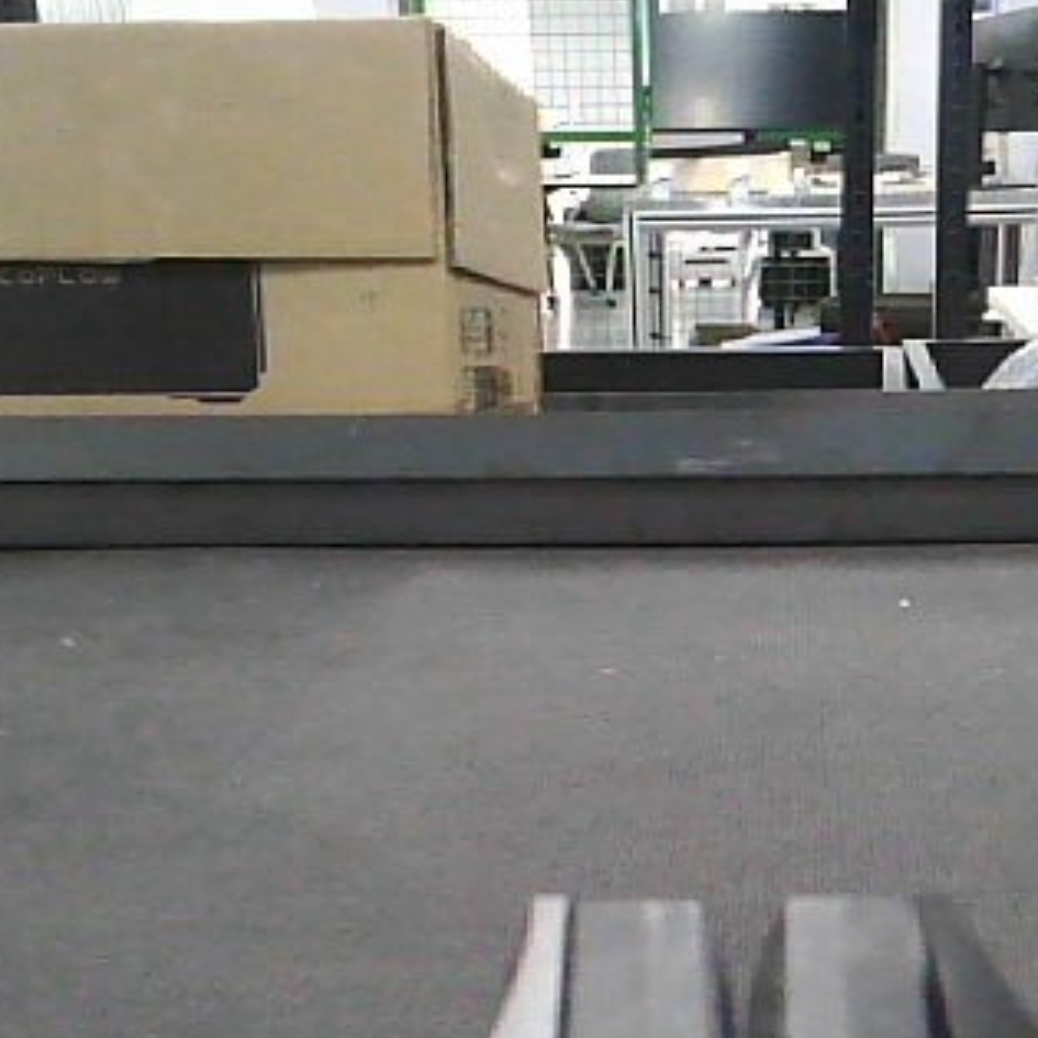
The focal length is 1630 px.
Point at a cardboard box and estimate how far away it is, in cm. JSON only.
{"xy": [41, 219], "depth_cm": 90.8}
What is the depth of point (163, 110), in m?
0.890
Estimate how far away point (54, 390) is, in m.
0.955
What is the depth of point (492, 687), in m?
0.718
